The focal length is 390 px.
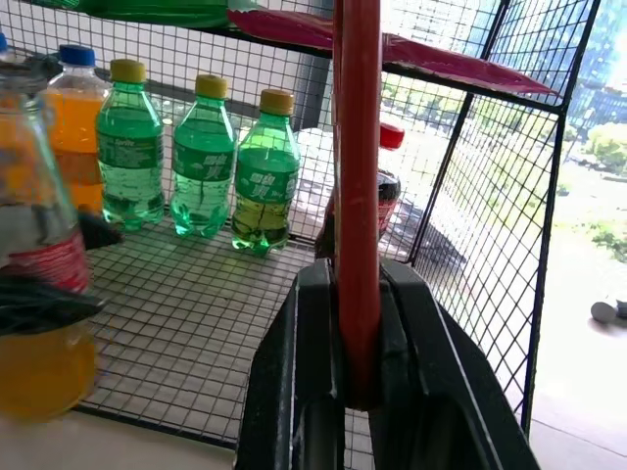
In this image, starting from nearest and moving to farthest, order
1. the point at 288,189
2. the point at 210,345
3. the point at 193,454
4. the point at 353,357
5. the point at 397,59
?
the point at 353,357 → the point at 397,59 → the point at 193,454 → the point at 210,345 → the point at 288,189

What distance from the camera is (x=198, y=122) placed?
1.144 feet

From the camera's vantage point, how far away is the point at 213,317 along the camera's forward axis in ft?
0.98

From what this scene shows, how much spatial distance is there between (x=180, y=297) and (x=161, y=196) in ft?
0.38

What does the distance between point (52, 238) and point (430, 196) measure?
32.7 centimetres

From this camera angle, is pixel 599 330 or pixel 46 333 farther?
pixel 599 330

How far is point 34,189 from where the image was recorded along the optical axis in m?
0.17

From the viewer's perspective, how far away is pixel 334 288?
7.5 centimetres

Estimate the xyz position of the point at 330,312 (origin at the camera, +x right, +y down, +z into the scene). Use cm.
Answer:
(0.3, 1.4, 6.9)

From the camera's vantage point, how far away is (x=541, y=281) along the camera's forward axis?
181mm

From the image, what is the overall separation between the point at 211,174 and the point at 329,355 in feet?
1.04

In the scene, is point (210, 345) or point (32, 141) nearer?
point (32, 141)

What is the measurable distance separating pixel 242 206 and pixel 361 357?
0.31 meters

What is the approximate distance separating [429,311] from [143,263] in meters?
0.32

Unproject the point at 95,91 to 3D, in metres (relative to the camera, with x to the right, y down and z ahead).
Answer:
(-0.202, -0.133, 0.356)

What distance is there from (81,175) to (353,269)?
1.257 ft

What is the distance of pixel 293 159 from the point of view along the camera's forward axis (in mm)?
348

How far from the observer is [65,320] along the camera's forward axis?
18.2 centimetres

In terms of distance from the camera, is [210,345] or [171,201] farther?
[171,201]

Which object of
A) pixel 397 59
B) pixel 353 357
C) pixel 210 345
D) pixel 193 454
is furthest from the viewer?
pixel 210 345

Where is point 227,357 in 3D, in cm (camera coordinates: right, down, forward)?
(-5.8, 8.6, 26.6)

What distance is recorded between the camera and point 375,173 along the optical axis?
63 millimetres

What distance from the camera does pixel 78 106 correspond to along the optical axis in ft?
1.15
